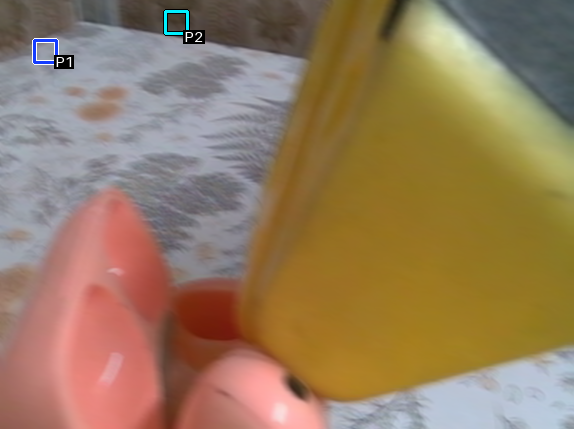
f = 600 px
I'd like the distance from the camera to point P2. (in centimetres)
~79.5 centimetres
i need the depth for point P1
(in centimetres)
~67.1 centimetres
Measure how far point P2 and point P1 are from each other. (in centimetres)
~19.1 centimetres
